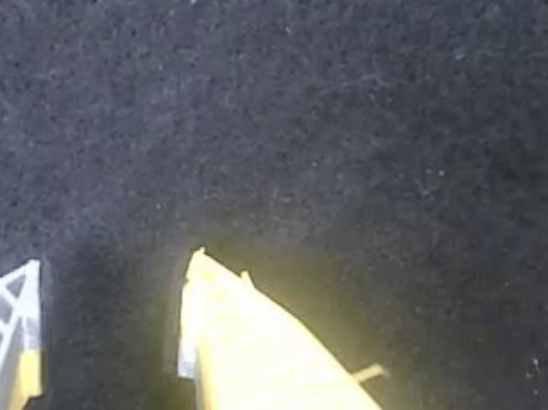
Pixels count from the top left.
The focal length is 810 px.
What distance is the point at column 428, row 292 from the camera at?
approximately 14.8 cm
Depth of the point at column 470, row 17 from the viewer?
approximately 14.6 cm
The point at column 333, row 312 is how far from the camera?
approximately 14.3 cm
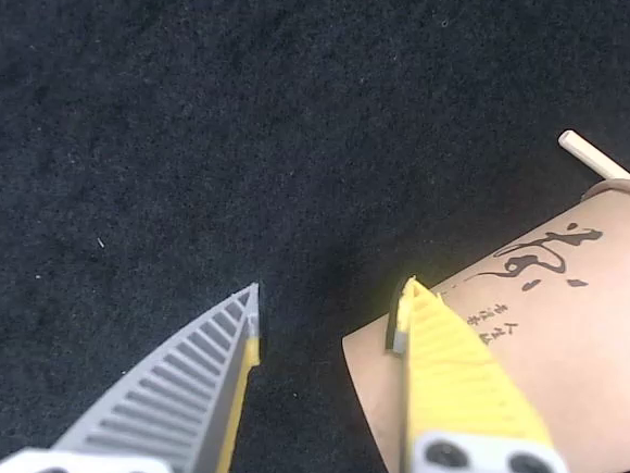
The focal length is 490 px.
What distance is the point at column 106, row 381 from the camera at?
approximately 16.1 cm
Depth of the point at column 12, row 83 from the viewer?
approximately 15.3 cm
The point at column 502, row 111 is how far from the camera?
approximately 16.5 cm
